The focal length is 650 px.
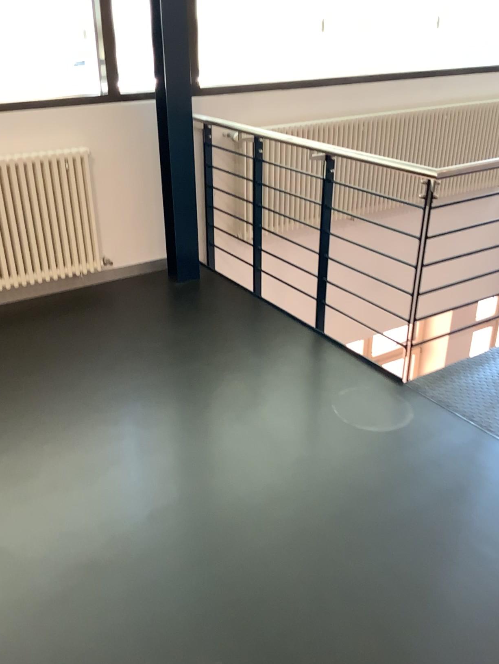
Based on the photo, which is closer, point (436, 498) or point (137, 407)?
point (436, 498)

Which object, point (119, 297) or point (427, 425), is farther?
point (119, 297)

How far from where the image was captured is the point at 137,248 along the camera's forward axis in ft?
14.0

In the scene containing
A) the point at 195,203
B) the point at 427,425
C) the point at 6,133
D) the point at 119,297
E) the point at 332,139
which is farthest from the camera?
the point at 332,139

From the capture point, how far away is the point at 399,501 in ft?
7.53

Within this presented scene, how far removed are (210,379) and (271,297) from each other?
109 centimetres

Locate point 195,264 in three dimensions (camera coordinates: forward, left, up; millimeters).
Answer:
(4372, 365, 460)

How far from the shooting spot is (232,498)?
230 centimetres

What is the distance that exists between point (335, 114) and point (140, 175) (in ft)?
5.15

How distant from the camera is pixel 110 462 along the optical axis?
2487 mm

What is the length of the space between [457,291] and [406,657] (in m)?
1.96

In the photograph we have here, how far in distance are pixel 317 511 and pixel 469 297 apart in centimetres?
154

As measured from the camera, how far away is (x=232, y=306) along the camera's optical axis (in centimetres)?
382

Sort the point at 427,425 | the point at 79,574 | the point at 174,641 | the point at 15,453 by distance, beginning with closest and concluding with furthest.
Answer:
the point at 174,641, the point at 79,574, the point at 15,453, the point at 427,425

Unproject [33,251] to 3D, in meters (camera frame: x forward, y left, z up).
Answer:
(3.78, 1.27, 0.47)

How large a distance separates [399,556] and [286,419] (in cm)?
83

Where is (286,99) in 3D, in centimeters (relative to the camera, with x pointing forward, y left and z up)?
(461, -27, 166)

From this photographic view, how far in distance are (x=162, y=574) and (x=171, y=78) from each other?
9.39 feet

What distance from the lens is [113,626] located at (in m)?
1.82

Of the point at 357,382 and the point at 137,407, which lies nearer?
the point at 137,407

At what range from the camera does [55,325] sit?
3549mm

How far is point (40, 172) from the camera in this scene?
3642 mm

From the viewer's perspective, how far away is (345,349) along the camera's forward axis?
3.38m
